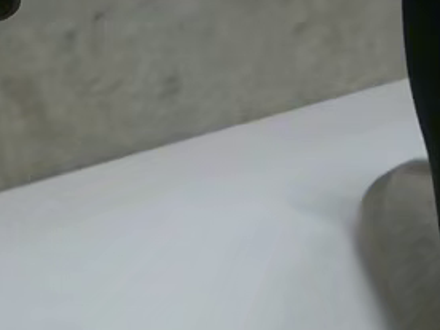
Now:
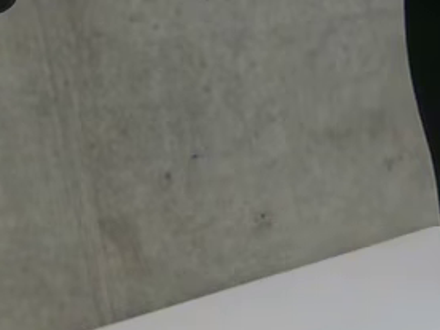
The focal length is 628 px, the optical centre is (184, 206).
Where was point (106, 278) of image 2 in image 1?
[10, 140]
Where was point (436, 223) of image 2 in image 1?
[346, 93]
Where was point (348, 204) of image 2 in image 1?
[258, 71]
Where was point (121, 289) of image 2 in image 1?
[27, 151]
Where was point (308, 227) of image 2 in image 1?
[218, 92]
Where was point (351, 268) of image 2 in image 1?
[258, 132]
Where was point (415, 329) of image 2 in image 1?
[306, 175]
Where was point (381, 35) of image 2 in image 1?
out of view
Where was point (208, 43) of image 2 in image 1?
out of view
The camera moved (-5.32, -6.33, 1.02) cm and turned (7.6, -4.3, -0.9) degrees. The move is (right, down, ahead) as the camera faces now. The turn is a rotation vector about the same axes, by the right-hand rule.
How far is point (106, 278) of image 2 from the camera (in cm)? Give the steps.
Match in image 1: (10, 140)
Lens distortion: small
Without the rotation = (10, 140) rotated by (-7.6, 4.3, 0.9) degrees = (61, 222)
Parallax in y = 222 - 278 = -56 px
Pixels from centre = 222 - 206 = 16 px
Depth = (focal length * move down - pixels from centre * move ahead) / parallax = (628 * (-6.33) - 16 * 1.02) / (-56) = (-3975.24 - 16.32) / (-56) = -3991.56 / (-56) = 71.3 cm
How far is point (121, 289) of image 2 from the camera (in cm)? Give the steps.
Match in image 1: (27, 151)
Lens distortion: small
Without the rotation = (27, 151) rotated by (-7.6, 4.3, 0.9) degrees = (77, 233)
Parallax in y = 233 - 289 = -56 px
Pixels from centre = 233 - 206 = 27 px
Depth = (focal length * move down - pixels from centre * move ahead) / parallax = (628 * (-6.33) - 27 * 1.02) / (-56) = (-3975.24 - 27.54) / (-56) = -4002.78 / (-56) = 71.5 cm
